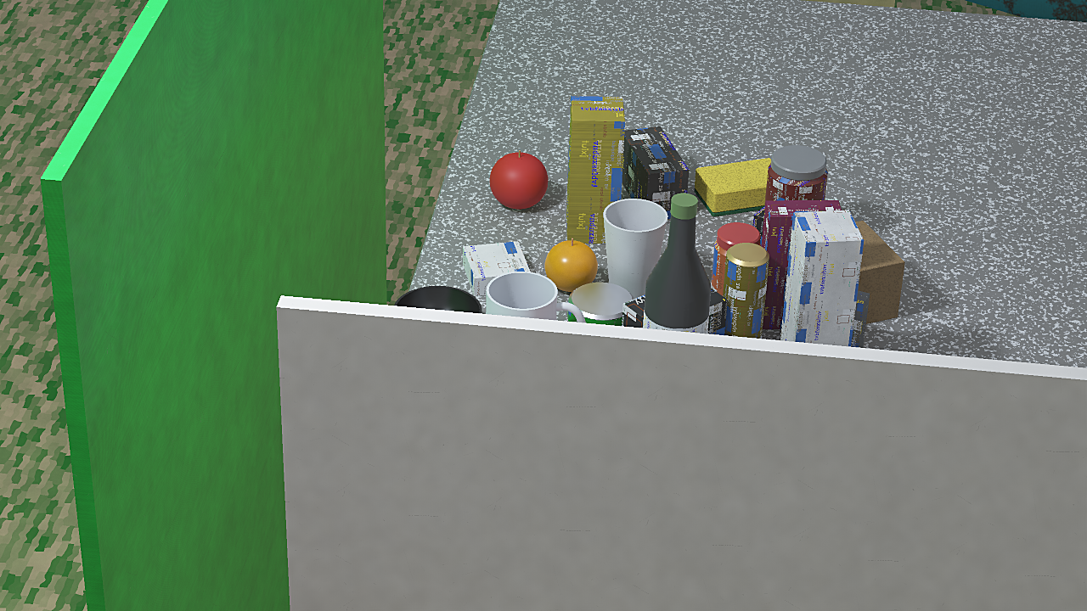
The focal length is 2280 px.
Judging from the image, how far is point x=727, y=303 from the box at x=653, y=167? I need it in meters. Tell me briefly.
The distance is about 0.33m.
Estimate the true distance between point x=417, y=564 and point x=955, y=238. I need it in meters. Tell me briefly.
The distance is about 1.10m.
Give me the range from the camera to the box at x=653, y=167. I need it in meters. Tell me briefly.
Looks like 3.09m.
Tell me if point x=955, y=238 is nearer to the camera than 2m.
nope
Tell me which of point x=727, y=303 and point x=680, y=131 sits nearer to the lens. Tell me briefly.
Point x=727, y=303, I think.
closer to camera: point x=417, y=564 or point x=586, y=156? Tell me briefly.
The closer one is point x=417, y=564.
